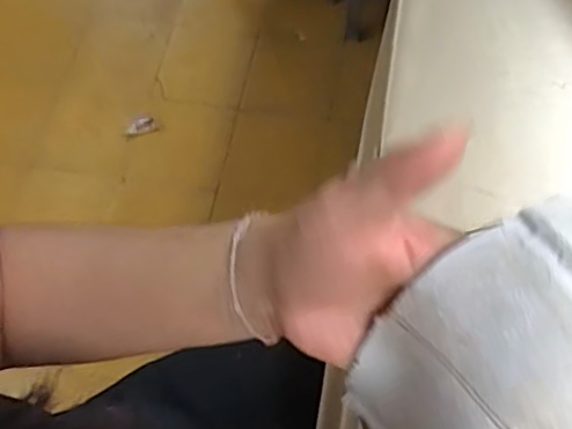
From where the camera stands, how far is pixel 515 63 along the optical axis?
0.578m

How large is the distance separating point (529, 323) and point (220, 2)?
1.439 metres

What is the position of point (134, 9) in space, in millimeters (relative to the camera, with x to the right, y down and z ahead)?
(-327, -453, 1525)

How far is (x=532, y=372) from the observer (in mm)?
194

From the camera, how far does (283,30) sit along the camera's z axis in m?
1.506

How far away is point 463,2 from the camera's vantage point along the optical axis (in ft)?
1.976

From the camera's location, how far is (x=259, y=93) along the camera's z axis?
1494mm

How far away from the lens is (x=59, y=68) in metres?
1.551

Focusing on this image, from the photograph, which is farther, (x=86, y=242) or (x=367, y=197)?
(x=86, y=242)

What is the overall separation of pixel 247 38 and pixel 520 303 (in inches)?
54.44

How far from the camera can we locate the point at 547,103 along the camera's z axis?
563 mm

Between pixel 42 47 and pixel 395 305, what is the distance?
1.494 m

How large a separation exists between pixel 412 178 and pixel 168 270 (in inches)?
6.25

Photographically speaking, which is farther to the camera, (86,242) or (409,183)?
(86,242)

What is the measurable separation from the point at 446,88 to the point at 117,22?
1.109 metres

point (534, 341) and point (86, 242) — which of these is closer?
point (534, 341)

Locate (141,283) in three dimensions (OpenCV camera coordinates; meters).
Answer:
(-0.068, 0.034, 0.331)

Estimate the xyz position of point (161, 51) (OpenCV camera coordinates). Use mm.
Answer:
(-267, -359, 1507)

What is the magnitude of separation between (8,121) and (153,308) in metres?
1.422

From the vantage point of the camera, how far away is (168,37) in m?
1.508

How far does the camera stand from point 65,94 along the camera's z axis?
1.546 meters
